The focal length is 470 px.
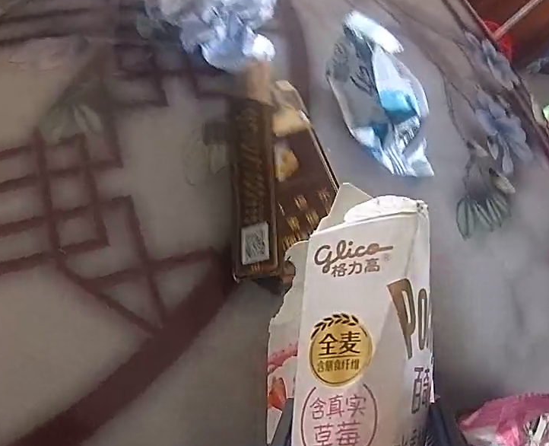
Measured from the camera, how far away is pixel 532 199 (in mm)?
287

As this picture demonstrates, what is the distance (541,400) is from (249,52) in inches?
8.40

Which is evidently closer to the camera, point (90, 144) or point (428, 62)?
point (90, 144)

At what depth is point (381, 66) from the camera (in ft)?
0.664

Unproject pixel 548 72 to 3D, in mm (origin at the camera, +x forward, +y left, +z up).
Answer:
(2364, -1572, 974)

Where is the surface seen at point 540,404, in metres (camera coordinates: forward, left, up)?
(0.180, -0.122, -0.082)

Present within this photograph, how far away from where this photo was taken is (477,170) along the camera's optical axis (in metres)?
0.272

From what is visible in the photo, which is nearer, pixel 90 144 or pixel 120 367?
pixel 120 367

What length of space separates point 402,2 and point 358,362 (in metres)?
0.335

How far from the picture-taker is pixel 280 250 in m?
0.160

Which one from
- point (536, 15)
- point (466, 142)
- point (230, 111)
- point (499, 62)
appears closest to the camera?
point (230, 111)

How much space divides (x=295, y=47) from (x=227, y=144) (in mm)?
88

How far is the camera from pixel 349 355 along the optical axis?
85mm

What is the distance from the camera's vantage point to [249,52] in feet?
0.690

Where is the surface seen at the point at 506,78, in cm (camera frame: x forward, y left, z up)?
(35.5, -19.1, 13.2)

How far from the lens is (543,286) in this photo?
0.818ft

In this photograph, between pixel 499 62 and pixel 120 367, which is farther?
pixel 499 62

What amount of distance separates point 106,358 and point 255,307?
58 millimetres

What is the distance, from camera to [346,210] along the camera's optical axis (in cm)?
10.9

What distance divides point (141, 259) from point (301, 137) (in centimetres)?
7.6

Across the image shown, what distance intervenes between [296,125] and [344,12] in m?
0.153

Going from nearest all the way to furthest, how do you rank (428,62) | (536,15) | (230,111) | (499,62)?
(230,111) → (428,62) → (499,62) → (536,15)

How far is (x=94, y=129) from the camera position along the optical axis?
17.9 cm
